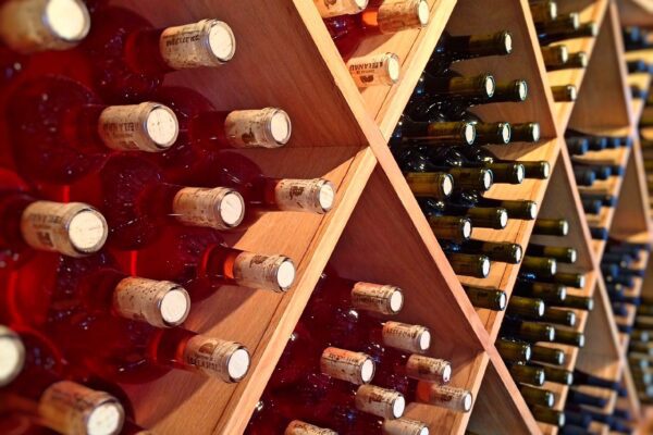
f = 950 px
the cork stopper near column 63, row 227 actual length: 54mm
